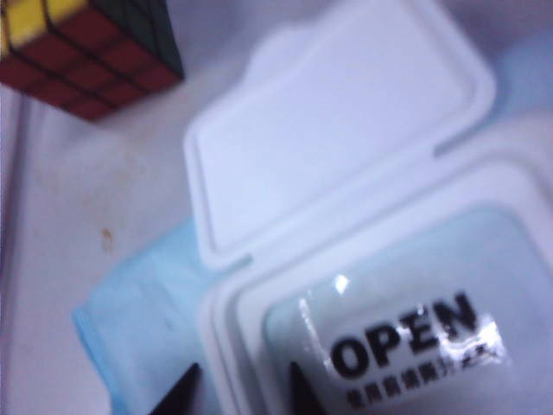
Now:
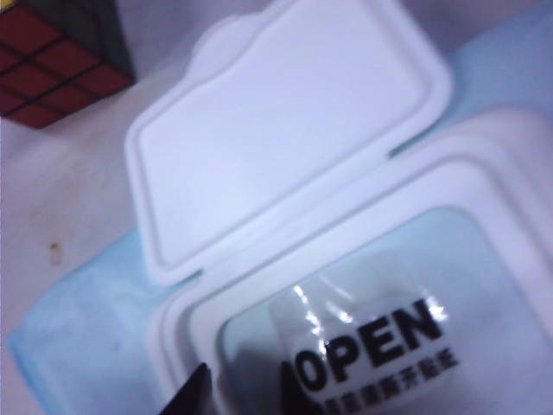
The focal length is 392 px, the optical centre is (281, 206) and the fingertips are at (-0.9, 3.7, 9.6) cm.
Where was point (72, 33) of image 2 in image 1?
[132, 32]
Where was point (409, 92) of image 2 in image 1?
[455, 95]
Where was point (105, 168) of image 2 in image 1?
[157, 162]
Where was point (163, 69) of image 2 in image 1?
[212, 67]
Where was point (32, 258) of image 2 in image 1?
[87, 243]
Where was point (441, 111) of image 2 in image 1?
[484, 112]
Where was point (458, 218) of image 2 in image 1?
[500, 216]
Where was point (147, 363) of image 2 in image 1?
[198, 341]
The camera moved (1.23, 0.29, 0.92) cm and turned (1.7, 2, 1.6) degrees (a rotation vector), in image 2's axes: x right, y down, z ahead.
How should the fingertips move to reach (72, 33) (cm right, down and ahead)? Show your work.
Same point in image 1: (132, 32)
Lens distortion: small
Without the rotation = (132, 32) rotated by (-1.7, -2, -1.6) degrees = (113, 48)
Disparity in x = 113 - 72 = 41 px
Pixels from centre = 113 - 281 = -168 px
Depth = (focal length · move right - pixels from centre · move ahead) / disparity = (392 · 1.23 - (-168) · 0.92) / 41 = (482.16 - (-154.56)) / 41 = 636.72 / 41 = 15.5 cm
Right of the camera = (x - centre x) · depth / focal length = (72 - 281) · 15.5 / 392 = -8.3 cm
Down from the camera = (y - centre y) · depth / focal length = (33 - 206) · 15.5 / 392 = -6.8 cm
Offset = (right, down, depth) - fingertips = (-8.3, -6.8, 15.5) - (-0.9, 3.7, 9.6) = (-7.4, -10.5, 5.9) cm
Would the fingertips close on that exact spot? no
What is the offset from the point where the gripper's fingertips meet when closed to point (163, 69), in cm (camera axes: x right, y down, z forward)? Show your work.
Same point in image 1: (212, 67)
Lens distortion: small
Without the rotation = (212, 67) rotated by (-1.7, -2, -1.6) degrees = (195, 81)
Disparity in x = 195 - 163 = 32 px
Pixels from centre = 195 - 281 = -86 px
Depth = (focal length · move right - pixels from centre · move ahead) / disparity = (392 · 1.23 - (-86) · 0.92) / 32 = (482.16 - (-79.12)) / 32 = 561.28 / 32 = 17.5 cm
Right of the camera = (x - centre x) · depth / focal length = (163 - 281) · 17.5 / 392 = -5.3 cm
Down from the camera = (y - centre y) · depth / focal length = (69 - 206) · 17.5 / 392 = -6.1 cm
Offset = (right, down, depth) - fingertips = (-5.3, -6.1, 17.5) - (-0.9, 3.7, 9.6) = (-4.4, -9.8, 7.9) cm
Would the fingertips close on that exact spot? no
